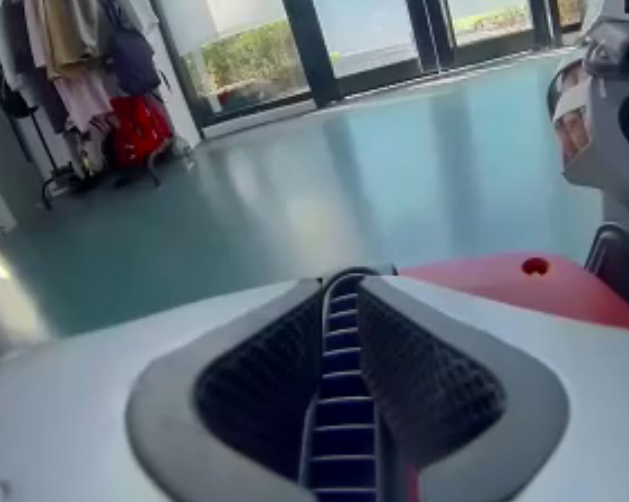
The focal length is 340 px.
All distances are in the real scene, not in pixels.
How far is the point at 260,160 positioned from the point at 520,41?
1663mm

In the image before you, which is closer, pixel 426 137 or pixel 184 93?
pixel 426 137

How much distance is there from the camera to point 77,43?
1226 mm

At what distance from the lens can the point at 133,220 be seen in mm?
1452

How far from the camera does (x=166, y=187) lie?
5.389 ft

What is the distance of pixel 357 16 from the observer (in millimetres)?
1574

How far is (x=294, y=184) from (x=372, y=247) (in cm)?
50.7

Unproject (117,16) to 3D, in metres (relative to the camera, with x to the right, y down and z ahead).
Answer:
(-1.043, -1.080, 1.303)

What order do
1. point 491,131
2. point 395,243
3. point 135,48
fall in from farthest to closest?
1. point 135,48
2. point 491,131
3. point 395,243

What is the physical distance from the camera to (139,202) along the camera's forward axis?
5.182 feet

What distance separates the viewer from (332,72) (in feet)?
5.892

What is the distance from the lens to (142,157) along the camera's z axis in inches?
66.30

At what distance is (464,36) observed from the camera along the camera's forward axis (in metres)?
1.558

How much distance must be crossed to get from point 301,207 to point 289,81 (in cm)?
117.0

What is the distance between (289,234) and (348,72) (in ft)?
4.172

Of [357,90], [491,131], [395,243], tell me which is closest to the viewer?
[395,243]

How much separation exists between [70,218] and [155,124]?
70.7 centimetres

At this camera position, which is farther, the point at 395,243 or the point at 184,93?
the point at 184,93

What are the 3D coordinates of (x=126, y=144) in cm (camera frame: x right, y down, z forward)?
(-101.6, -50.2, 164.5)

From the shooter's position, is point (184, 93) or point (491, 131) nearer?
point (491, 131)

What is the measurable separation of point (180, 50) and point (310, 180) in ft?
4.663

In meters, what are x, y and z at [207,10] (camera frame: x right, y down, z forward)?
(-0.701, -1.400, 1.657)

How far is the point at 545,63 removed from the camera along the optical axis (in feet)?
4.531
